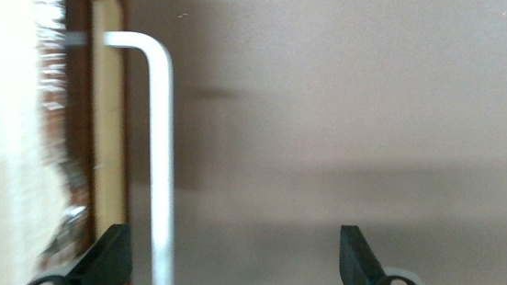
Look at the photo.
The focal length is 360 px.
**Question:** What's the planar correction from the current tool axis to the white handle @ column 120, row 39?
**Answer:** left by 0.060m, up by 0.091m

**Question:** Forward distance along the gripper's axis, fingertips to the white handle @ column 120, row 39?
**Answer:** about 0.024m

